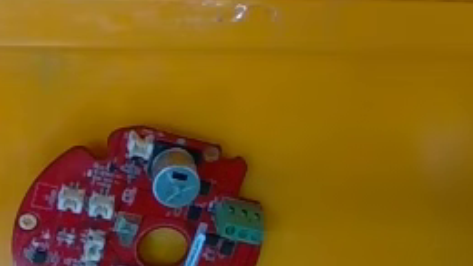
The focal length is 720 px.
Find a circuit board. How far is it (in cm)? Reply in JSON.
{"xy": [80, 234], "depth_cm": 25.9}
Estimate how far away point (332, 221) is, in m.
0.28
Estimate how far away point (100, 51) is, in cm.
25.1
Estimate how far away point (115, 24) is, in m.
0.19
